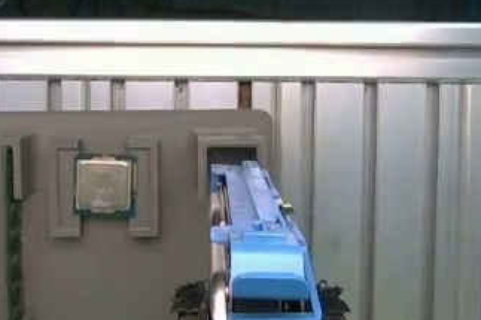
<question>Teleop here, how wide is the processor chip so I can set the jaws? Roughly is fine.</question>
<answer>Approx. 3 centimeters</answer>
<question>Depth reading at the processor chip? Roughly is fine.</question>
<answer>Approx. 35 centimeters</answer>
